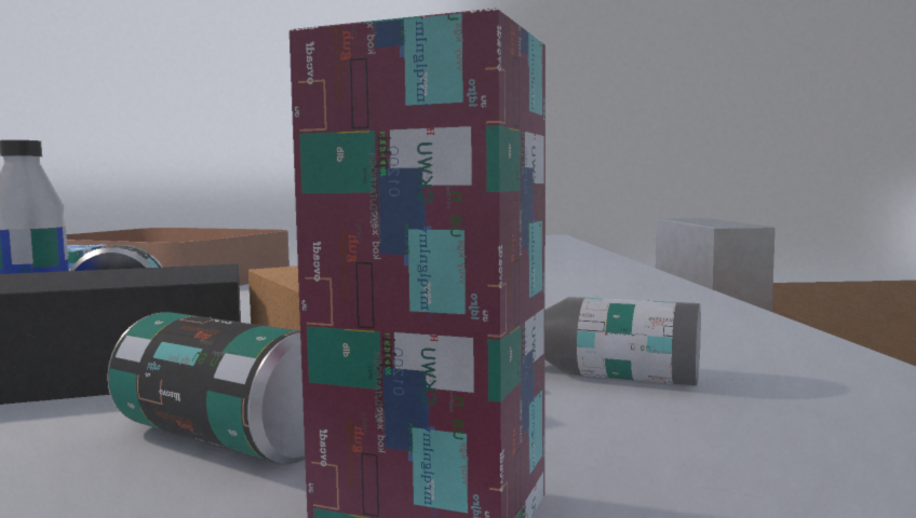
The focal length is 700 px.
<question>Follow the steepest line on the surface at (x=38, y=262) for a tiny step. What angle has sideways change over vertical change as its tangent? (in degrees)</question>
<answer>0 deg</answer>
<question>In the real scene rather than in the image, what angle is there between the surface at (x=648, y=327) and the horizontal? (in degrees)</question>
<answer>59 deg</answer>
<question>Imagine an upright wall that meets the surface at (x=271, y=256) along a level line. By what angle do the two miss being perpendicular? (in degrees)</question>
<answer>90 deg</answer>
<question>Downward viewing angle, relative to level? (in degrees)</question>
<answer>6 deg</answer>
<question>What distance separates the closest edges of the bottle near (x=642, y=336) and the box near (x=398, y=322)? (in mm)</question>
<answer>175mm</answer>
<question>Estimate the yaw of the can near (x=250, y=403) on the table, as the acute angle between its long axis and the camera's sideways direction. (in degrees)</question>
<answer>32 deg</answer>
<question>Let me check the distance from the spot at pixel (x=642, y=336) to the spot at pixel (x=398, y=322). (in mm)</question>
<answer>255mm</answer>
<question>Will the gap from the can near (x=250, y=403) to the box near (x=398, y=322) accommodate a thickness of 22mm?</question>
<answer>yes</answer>
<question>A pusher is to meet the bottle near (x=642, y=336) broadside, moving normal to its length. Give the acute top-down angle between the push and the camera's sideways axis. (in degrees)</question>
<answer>68 deg</answer>
